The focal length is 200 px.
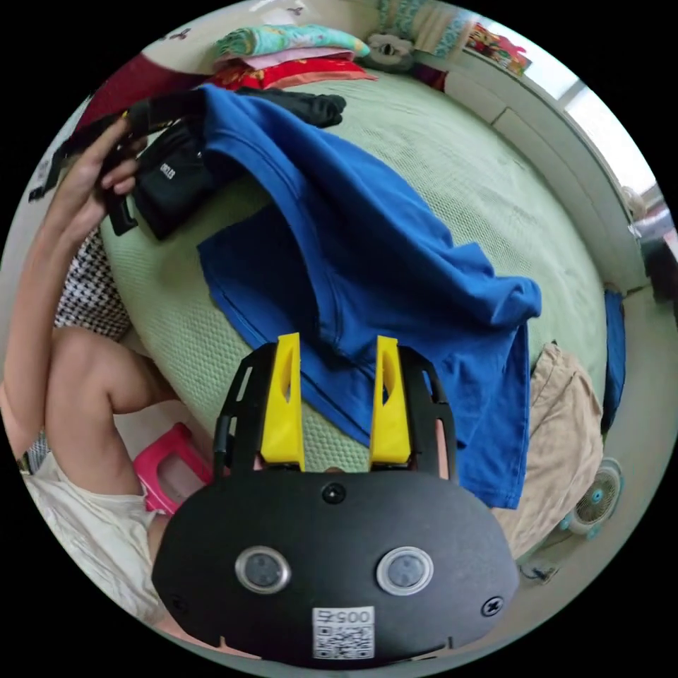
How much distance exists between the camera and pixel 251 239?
21.1cm

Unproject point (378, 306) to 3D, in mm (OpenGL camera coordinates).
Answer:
(40, 42, -212)

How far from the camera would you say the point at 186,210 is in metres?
0.20

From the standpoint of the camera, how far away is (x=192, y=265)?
0.21m

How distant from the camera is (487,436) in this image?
0.20m

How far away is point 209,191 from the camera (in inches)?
7.90

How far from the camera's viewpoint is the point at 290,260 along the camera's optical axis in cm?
21.5

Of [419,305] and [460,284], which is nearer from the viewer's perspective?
[460,284]

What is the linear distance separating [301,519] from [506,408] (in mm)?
290

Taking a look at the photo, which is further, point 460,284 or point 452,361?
point 452,361

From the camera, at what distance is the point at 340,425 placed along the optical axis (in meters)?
0.20

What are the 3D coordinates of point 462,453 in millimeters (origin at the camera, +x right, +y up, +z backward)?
(150, -134, -196)

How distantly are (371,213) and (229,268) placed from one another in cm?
17.3

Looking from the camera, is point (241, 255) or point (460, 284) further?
point (241, 255)

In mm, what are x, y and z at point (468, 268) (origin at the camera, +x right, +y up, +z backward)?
(170, 101, -222)

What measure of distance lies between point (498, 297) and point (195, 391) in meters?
0.38

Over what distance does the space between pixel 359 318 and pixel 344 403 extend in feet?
0.30

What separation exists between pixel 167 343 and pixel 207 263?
0.12m

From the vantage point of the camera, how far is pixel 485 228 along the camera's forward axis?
269 mm

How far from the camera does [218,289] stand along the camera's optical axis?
0.670ft

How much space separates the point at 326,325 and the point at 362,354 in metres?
0.05
